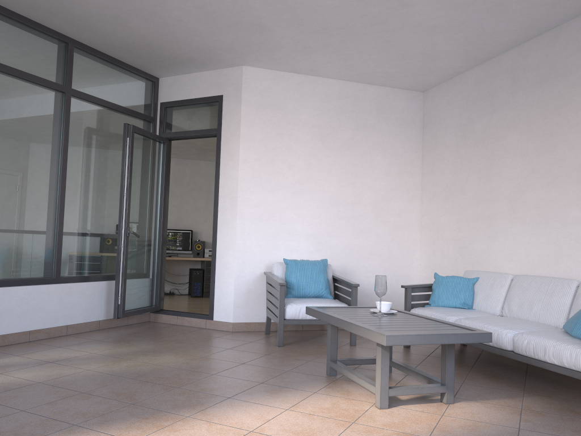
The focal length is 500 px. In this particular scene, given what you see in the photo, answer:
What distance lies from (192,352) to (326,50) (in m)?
3.15

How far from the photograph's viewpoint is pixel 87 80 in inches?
202

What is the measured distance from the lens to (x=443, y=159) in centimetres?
577

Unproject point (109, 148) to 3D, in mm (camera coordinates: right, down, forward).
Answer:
(-1949, -747, 5408)

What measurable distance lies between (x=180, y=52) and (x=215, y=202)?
1.62m

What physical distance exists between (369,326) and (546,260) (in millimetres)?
2152

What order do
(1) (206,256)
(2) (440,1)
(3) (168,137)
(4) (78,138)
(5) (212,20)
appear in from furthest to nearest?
(1) (206,256)
(3) (168,137)
(4) (78,138)
(5) (212,20)
(2) (440,1)

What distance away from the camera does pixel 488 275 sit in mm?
4685

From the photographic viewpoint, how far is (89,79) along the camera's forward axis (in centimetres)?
517

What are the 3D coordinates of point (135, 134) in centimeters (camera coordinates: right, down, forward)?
(-166, -89, 538)

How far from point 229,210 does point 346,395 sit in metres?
2.78

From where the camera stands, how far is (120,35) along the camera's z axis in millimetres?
4835

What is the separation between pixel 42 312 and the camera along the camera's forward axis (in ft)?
15.2

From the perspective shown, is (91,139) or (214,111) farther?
(214,111)

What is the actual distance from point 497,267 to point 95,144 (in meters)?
4.24

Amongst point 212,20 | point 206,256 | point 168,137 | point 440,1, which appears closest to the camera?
point 440,1

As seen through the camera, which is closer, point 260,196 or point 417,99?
point 260,196

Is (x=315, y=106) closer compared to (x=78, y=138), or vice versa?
(x=78, y=138)

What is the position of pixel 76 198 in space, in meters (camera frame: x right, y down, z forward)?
(-2.14, -0.20, 5.04)

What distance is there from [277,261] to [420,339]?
2.90m

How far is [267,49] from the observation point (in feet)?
16.6

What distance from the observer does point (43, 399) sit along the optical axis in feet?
9.57

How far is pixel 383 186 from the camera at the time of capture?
19.8 ft
